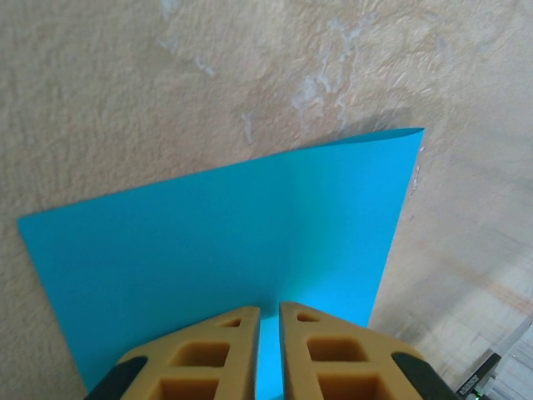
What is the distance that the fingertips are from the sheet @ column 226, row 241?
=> approximately 1.3 inches
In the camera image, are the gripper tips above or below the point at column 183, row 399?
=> above
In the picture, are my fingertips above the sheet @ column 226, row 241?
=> no
